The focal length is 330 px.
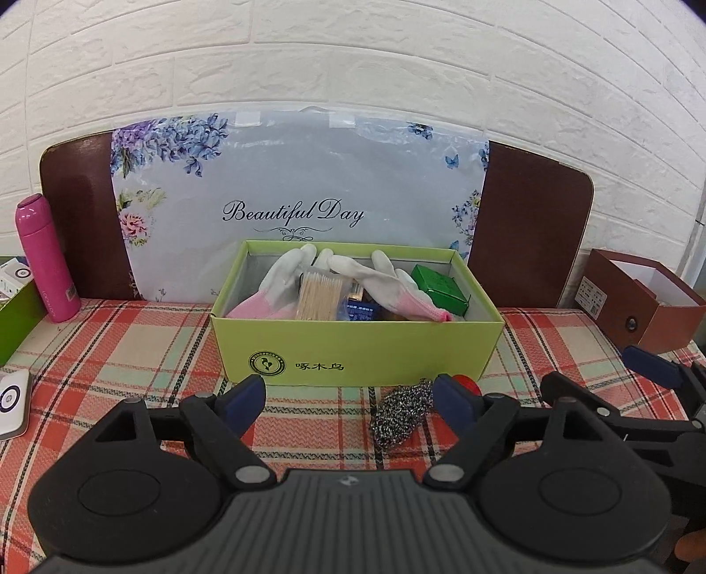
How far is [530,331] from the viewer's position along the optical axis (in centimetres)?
41.7

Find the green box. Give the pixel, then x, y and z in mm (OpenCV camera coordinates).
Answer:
(358, 349), at (9, 46, 295)

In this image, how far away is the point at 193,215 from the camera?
0.365 meters

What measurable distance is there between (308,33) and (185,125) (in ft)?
0.581

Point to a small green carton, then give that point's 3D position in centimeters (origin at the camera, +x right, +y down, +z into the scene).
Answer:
[439,287], at (10.5, -1.4, 36.9)

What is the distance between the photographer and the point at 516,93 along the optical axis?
1.078ft

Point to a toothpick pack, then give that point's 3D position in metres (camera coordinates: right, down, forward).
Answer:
(319,293), at (-0.030, -0.005, 0.336)

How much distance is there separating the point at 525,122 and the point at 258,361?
445 millimetres

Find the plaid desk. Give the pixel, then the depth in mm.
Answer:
[133,336], 353 mm

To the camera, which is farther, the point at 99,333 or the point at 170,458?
the point at 99,333

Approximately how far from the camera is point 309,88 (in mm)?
321

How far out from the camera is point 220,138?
1.053 ft

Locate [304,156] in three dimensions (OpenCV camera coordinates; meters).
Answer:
(-0.050, -0.161, 0.344)

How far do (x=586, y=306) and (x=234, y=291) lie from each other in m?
0.556

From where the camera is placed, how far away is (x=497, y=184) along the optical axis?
37.8 cm

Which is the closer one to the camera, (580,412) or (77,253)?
(580,412)

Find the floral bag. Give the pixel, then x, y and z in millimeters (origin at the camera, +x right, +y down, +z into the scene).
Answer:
[300, 185], at (-55, -131, 362)

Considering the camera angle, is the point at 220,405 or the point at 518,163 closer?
the point at 220,405

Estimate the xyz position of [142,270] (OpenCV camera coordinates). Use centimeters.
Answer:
(-29.3, -4.0, 39.9)

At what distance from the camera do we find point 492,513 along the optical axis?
45mm

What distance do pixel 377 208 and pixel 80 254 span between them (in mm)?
447

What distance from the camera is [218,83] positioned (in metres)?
0.303
